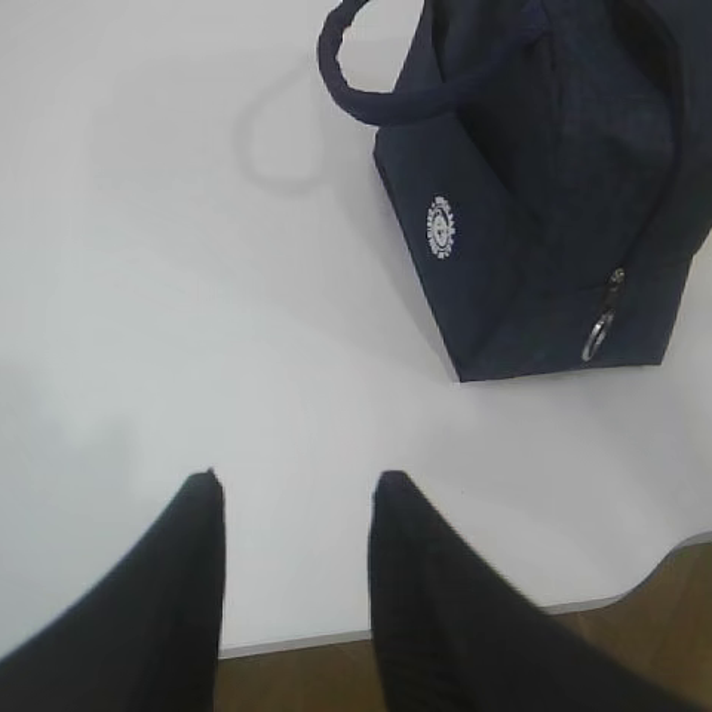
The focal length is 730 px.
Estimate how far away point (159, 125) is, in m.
0.570
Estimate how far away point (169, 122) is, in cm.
57.2
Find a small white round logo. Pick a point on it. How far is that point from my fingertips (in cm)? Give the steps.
Where the fingertips would meet: pixel (297, 524), depth ≈ 12.0 cm
Small white round logo: pixel (442, 229), depth ≈ 42.2 cm
Forward = object depth - fingertip depth = 42.2 - 12.0 = 30.2 cm
Right of the fingertips ≈ 9.0 cm
Down from the fingertips ≈ -9.1 cm
Distance = sqrt(forward^2 + right^2 + down^2) = sqrt(30.2^2 + 9.0^2 + (-9.1)^2) = 32.8 cm
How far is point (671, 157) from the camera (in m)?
0.314
